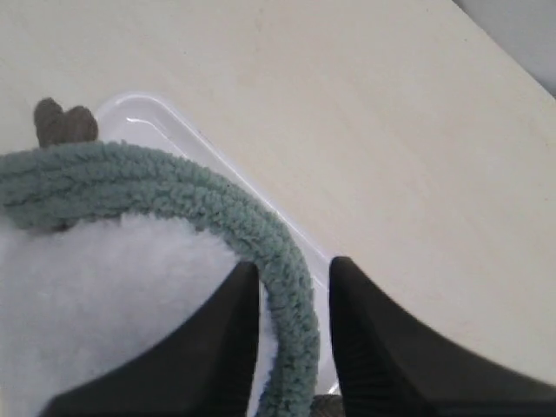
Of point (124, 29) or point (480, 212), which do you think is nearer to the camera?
point (124, 29)

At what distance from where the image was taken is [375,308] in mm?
87

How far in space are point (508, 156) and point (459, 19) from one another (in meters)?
0.140

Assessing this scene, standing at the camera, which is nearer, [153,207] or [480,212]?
[153,207]

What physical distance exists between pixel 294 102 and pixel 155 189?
22.4cm

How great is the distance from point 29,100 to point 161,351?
303mm

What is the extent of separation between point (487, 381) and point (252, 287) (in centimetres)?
5.6

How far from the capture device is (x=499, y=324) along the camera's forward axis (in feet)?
1.191

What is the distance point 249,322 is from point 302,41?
1.043 ft

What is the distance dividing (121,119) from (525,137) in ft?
1.182

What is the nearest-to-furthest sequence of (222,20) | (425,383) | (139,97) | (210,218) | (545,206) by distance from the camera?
1. (425,383)
2. (210,218)
3. (139,97)
4. (222,20)
5. (545,206)

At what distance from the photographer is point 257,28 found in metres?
0.365

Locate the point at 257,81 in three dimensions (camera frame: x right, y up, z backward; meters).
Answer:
(-0.016, 0.092, -0.356)

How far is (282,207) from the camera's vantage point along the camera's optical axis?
0.340m

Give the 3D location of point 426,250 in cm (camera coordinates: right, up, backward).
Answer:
(12.5, -5.0, -36.2)

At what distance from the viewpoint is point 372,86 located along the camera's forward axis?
38.0cm

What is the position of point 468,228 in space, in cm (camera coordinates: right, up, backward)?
(16.6, -3.2, -37.5)

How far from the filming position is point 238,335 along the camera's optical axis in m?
0.084

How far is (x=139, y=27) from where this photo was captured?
0.341 m

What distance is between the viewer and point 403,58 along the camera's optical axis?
1.289 feet

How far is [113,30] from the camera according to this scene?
1.103ft

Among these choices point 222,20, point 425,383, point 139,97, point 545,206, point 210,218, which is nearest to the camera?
point 425,383
